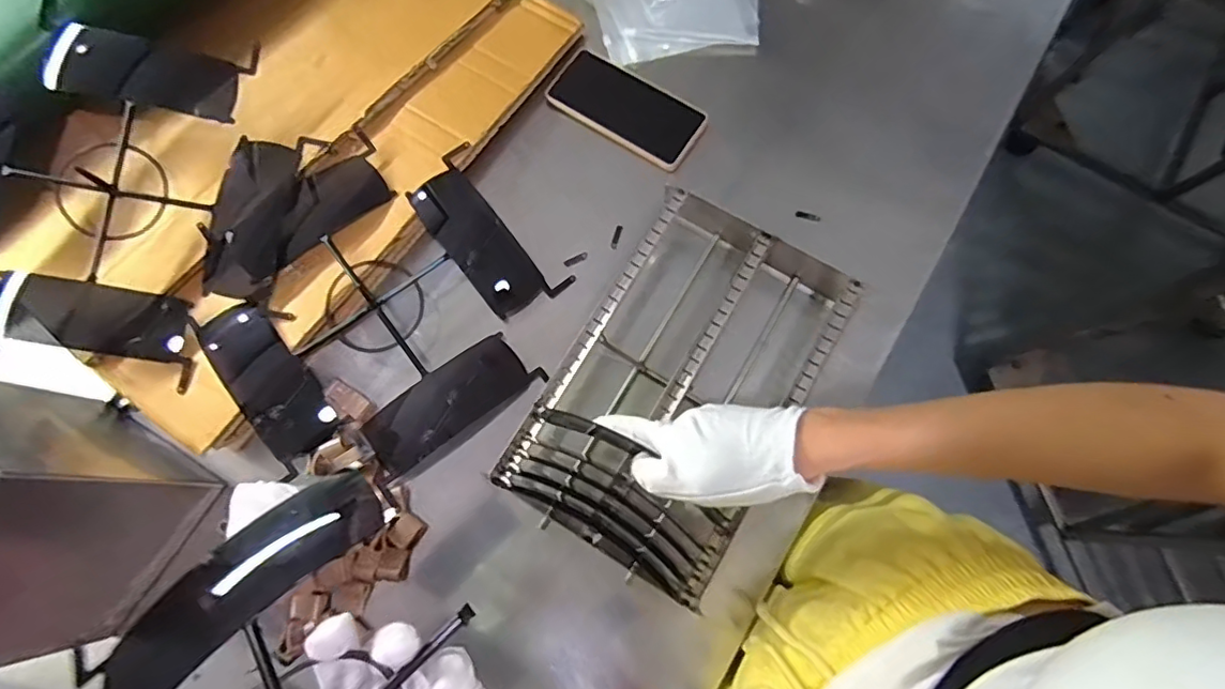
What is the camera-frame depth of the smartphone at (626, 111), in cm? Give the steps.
Edges: (560, 72), (692, 146)
True size parallel to the image plane ≈ 15.9 cm
Size in pixels = √((692 - 560)² + (146 - 72)²) = 151 px
Focal length ≈ 600 px
Distance = focal length · true size / size in pixels = 600 · 15.9 / 151 = 63.2 cm
